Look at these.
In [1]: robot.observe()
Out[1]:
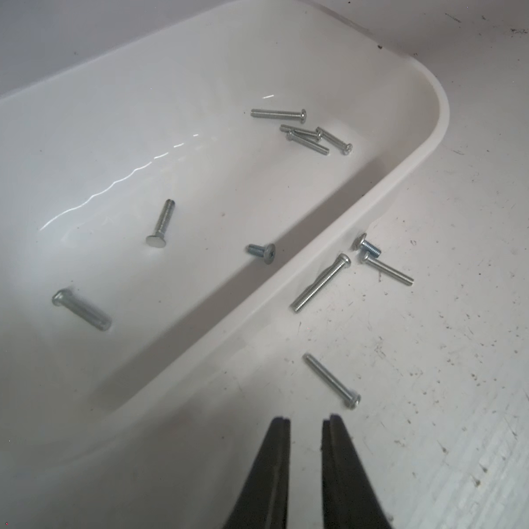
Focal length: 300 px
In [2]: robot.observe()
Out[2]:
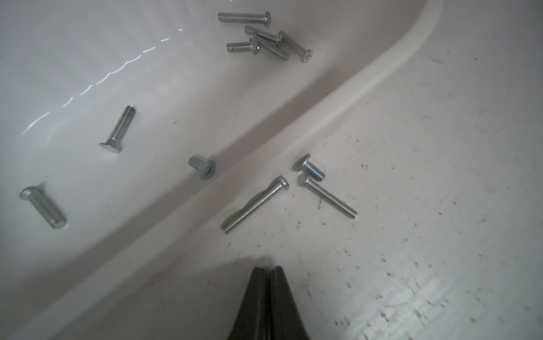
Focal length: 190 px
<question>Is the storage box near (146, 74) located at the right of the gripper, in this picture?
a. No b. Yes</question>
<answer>a.</answer>
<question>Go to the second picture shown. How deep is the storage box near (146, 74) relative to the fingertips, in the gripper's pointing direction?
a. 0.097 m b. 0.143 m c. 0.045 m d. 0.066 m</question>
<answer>a.</answer>
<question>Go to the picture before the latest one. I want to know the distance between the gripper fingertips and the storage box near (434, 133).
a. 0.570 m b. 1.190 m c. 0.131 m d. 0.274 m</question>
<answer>c.</answer>
